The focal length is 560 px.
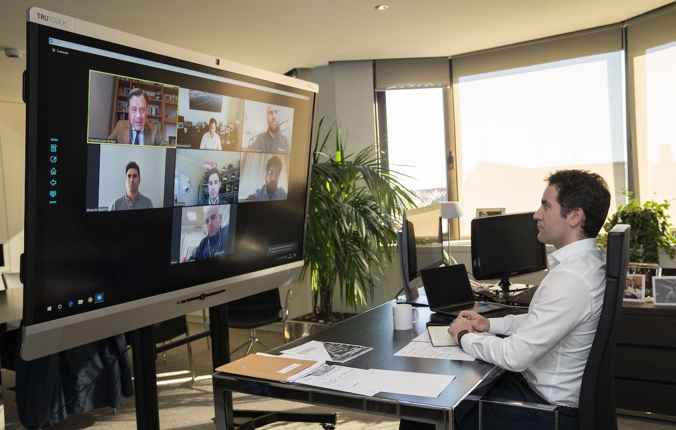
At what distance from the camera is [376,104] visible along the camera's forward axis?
6.36 metres

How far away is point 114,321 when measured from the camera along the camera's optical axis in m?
2.04

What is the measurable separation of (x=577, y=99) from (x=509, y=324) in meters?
4.06

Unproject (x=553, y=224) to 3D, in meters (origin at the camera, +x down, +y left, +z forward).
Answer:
(0.03, -0.81, 2.10)

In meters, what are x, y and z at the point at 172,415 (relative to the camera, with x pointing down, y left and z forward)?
(1.40, 1.16, 3.89)

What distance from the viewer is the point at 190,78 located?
2.22 metres

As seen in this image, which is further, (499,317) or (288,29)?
(288,29)

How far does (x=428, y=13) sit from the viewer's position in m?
4.67

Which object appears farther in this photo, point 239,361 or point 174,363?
point 174,363

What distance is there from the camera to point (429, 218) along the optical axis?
3.37 m

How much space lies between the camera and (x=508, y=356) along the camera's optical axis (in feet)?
6.15

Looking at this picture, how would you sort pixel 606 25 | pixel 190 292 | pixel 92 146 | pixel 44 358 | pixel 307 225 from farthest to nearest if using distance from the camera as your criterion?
pixel 606 25 → pixel 307 225 → pixel 44 358 → pixel 190 292 → pixel 92 146

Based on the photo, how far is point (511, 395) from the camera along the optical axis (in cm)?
208

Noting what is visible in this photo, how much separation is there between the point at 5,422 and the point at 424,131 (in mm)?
4829

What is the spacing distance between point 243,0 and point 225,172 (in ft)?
7.09

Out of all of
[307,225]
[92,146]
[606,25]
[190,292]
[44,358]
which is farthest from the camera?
[606,25]

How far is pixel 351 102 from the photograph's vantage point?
6273mm

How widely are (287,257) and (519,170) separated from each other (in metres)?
3.82

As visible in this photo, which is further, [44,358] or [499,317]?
[44,358]

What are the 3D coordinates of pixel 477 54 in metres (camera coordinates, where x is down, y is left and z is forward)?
(-1.77, -1.54, 6.13)

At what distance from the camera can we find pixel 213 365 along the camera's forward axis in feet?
9.15

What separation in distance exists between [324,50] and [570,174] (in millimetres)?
3951

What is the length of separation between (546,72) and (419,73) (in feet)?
4.42
